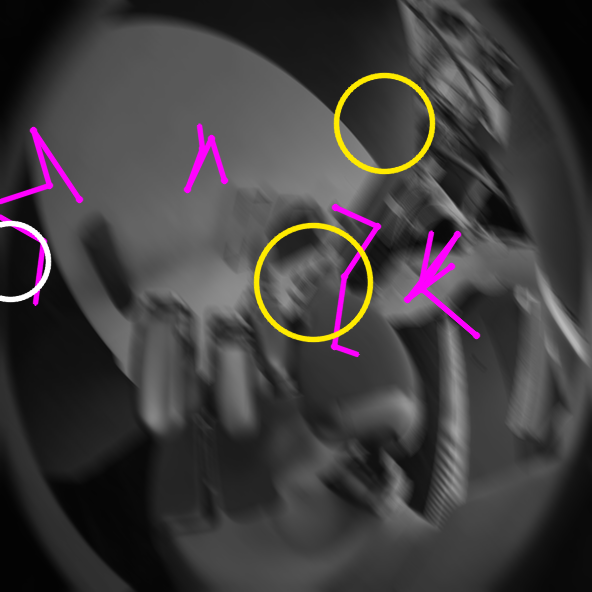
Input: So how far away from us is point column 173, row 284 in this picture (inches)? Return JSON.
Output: {"result_in": 4.4}
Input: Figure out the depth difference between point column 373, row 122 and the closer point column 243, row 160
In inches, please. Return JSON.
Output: {"result_in": 2.2}
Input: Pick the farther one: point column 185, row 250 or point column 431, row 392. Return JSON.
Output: {"result": "point column 431, row 392"}
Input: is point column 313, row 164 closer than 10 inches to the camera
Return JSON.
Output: {"result": true}
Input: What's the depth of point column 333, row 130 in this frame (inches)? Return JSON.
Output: {"result_in": 4.7}
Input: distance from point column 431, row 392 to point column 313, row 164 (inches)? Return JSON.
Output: {"result_in": 81.5}
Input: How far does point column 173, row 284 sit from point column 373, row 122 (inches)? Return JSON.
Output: {"result_in": 10.1}
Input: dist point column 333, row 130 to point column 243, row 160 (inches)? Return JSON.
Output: {"result_in": 3.6}
